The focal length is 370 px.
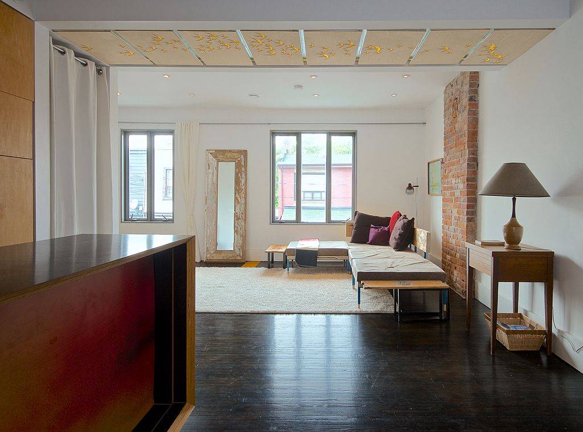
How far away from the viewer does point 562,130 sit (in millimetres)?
2762

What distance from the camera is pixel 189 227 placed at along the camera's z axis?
22.2 feet

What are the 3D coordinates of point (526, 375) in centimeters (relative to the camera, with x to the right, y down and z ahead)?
(158, 108, 248)

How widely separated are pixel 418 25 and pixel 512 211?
5.36 feet

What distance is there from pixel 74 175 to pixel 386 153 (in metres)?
5.07

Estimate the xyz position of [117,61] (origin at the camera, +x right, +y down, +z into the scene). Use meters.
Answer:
(-1.66, -1.47, 3.52)

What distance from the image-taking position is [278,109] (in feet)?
21.9

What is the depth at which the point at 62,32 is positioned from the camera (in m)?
2.92

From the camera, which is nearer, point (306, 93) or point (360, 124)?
point (306, 93)

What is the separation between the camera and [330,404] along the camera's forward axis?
212 centimetres

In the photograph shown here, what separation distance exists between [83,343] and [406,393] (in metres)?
1.83

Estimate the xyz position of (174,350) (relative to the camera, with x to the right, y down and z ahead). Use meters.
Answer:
(-0.58, 0.67, 1.84)

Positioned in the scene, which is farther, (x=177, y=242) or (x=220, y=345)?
(x=220, y=345)

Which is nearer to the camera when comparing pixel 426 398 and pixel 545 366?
pixel 426 398

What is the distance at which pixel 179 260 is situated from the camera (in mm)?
1856

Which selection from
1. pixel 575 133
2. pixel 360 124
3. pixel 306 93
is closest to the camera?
pixel 575 133

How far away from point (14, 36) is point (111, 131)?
3.93 ft

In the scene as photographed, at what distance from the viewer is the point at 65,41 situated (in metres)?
3.11

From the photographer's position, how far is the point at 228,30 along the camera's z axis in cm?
283

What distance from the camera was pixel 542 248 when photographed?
3.00 metres

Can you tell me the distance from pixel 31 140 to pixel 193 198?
4.03 m

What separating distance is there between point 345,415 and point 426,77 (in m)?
4.25

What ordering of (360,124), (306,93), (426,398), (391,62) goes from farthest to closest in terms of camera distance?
1. (360,124)
2. (306,93)
3. (391,62)
4. (426,398)
